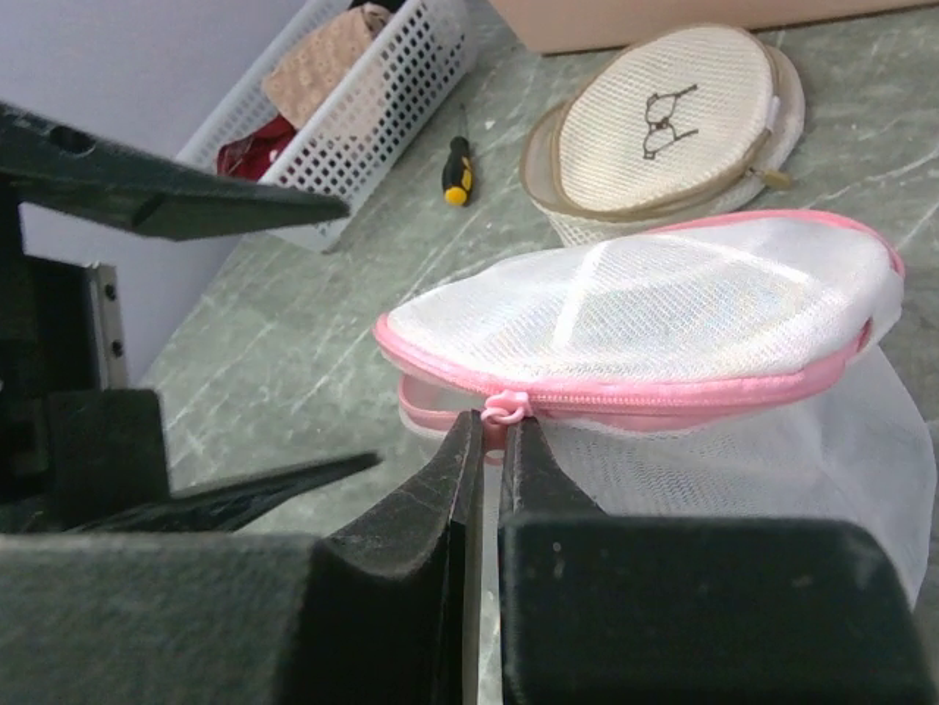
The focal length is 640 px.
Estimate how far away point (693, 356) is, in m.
0.148
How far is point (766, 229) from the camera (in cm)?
18.8
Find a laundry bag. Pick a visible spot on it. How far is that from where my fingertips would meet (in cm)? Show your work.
Where the fingertips would meet: pixel (503, 429), depth ≈ 14.9 cm
Laundry bag: pixel (656, 153), depth ≈ 41.5 cm
Forward = object depth - fingertip depth = 41.5 - 14.9 = 26.6 cm
Right of the fingertips ≈ 9.0 cm
Down from the fingertips ≈ -14.7 cm
Total distance = sqrt(forward^2 + right^2 + down^2) = sqrt(26.6^2 + 9.0^2 + (-14.7)^2) = 31.7 cm
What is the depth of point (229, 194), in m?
0.193
